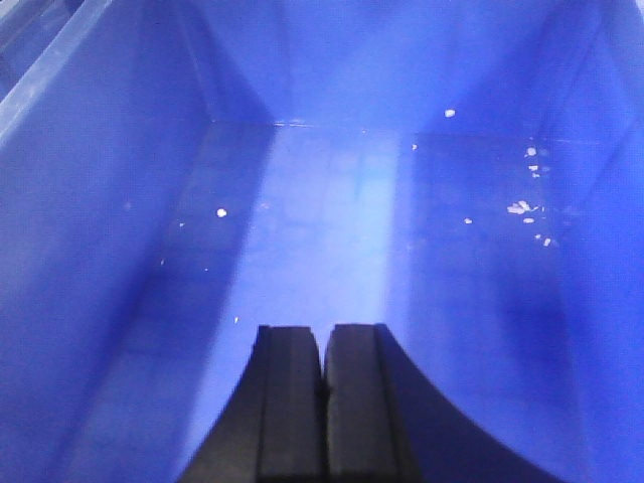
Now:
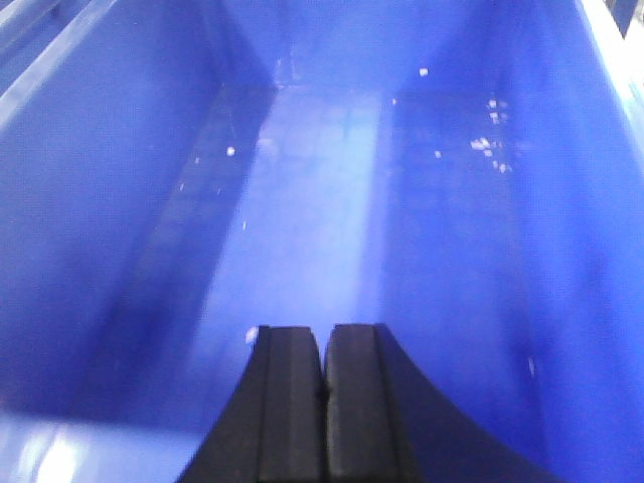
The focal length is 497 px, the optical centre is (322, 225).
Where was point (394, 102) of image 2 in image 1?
[415, 148]
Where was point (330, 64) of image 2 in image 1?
[339, 102]
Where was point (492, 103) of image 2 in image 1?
[531, 151]
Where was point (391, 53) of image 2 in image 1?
[413, 92]
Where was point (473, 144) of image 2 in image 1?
[511, 209]
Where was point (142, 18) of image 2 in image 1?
[104, 70]
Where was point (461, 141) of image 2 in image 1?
[496, 205]
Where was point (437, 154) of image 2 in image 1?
[467, 221]
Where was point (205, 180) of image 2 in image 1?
[189, 251]
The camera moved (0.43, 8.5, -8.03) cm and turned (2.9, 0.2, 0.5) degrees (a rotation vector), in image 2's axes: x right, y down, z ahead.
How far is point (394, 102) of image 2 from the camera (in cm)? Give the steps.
In image 1: (415, 148)
Lens distortion: small
Without the rotation = (415, 148) rotated by (-2.9, -0.2, -0.5) degrees = (412, 173)
Parallax in y = 173 - 102 = 71 px
Pixels from centre = 173 - 225 = -52 px
Depth = (focal length * move down - pixels from centre * move ahead) / parallax = (497 * 8.5 - (-52) * (-8.03)) / 71 = (4224.5 - 417.56) / 71 = 3806.94 / 71 = 53.6 cm
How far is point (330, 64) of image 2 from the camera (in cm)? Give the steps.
In image 1: (339, 102)
Lens distortion: small
Without the rotation = (339, 102) rotated by (-2.9, -0.2, -0.5) degrees = (336, 128)
Parallax in y = 128 - 64 = 64 px
Pixels from centre = 128 - 225 = -97 px
Depth = (focal length * move down - pixels from centre * move ahead) / parallax = (497 * 8.5 - (-97) * (-8.03)) / 64 = (4224.5 - 778.91) / 64 = 3445.59 / 64 = 53.8 cm
